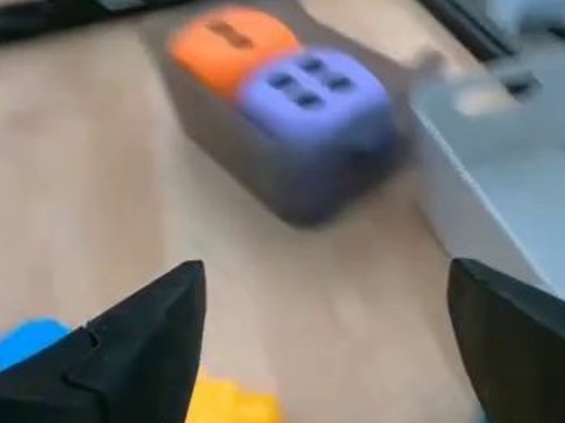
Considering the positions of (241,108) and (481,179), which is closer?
(241,108)

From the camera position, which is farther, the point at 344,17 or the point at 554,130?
the point at 344,17

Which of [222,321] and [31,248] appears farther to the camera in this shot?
[31,248]

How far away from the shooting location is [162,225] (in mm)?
375

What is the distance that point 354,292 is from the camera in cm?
32.5

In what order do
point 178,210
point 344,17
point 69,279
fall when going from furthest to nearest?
point 344,17, point 178,210, point 69,279

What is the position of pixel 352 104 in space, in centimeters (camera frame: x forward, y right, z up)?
(31.4, 4.2, 6.4)

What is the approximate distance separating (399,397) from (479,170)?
17.9 cm

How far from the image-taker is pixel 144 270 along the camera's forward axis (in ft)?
1.14

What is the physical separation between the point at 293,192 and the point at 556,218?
0.561 ft

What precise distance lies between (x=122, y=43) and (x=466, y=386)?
0.47 metres

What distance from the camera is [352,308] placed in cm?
31.8

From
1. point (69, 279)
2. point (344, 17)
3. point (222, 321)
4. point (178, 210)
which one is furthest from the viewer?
point (344, 17)

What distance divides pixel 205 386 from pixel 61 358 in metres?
0.21

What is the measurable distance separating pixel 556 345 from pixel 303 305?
25.4 centimetres

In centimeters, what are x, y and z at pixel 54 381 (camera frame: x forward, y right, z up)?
(5.9, -2.6, -1.9)

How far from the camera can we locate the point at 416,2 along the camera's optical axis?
561 mm

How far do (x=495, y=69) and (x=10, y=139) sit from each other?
1.298 ft

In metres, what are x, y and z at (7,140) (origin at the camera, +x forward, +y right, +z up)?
(0.456, -0.242, 0.062)

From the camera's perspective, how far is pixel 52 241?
37.2 centimetres

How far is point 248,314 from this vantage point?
320mm

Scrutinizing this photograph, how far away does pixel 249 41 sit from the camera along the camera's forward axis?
368 mm

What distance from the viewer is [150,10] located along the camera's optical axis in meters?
0.59
